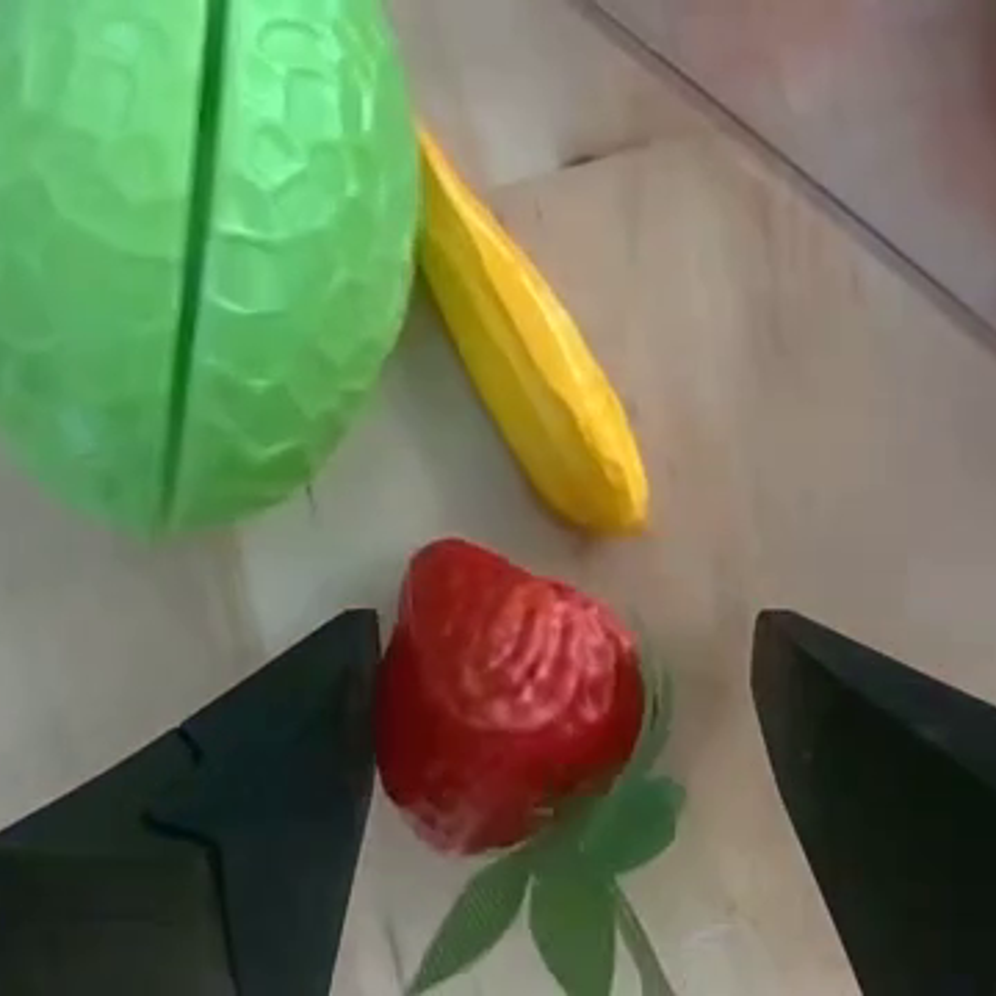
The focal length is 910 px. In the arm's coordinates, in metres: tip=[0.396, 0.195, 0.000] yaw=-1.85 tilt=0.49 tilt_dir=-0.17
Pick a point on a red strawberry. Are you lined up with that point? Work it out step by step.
Red strawberry: at (507, 726)
Where the gripper would land: (592, 649)
Error right in the image ~ -0.009 m
Error up in the image ~ -0.008 m
Image right, in the arm's axes = (cos(yaw), sin(yaw)) = (cos(-1.85), sin(-1.85)) = (-0.276, -0.961)
Image up, in the arm's axes = (-sin(yaw), cos(yaw)) = (0.961, -0.276)
Move = error right * image right + error up * image up = -0.009 * (-0.276, -0.961) + (-0.008) * (0.961, -0.276) = (-0.005, 0.011) m
Goal = tip + move = (0.396, 0.195) + (-0.005, 0.011) = (0.391, 0.206) m
Length of the move = sqrt((-0.005)**2 + 0.011**2) = 0.012 m
Lined up (within 0.02 m)? 0.012 < 0.02, so yes
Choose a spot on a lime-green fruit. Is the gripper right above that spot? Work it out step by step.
Lime-green fruit: at (178, 250)
Where the gripper would land: (592, 649)
Error right in the image ~ -0.036 m
Error up in the image ~ 0.034 m
Image right, in the arm's axes = (cos(yaw), sin(yaw)) = (cos(-1.85), sin(-1.85)) = (-0.276, -0.961)
Image up, in the arm's axes = (-sin(yaw), cos(yaw)) = (0.961, -0.276)
Move = error right * image right + error up * image up = -0.036 * (-0.276, -0.961) + 0.034 * (0.961, -0.276) = (0.043, 0.025) m
Goal = tip + move = (0.396, 0.195) + (0.043, 0.025) = (0.439, 0.220) m
Length of the move = sqrt(0.043**2 + 0.025**2) = 0.050 m
Lined up (within 0.02 m)? 0.050 >= 0.02, so no
